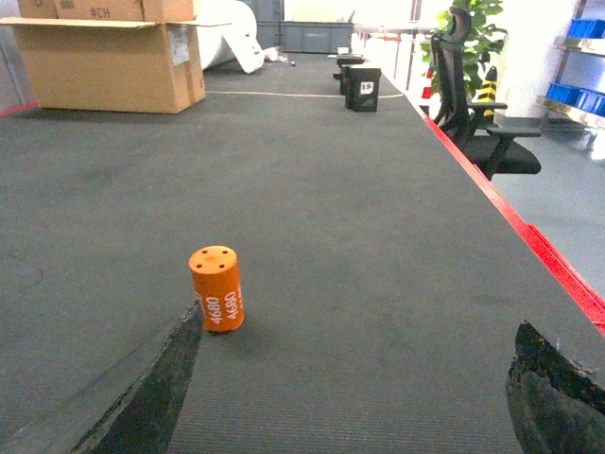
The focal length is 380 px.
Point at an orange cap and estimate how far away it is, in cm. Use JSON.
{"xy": [217, 288], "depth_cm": 35.1}
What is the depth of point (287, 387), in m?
0.33
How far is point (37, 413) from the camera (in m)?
0.30
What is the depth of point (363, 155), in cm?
87.1
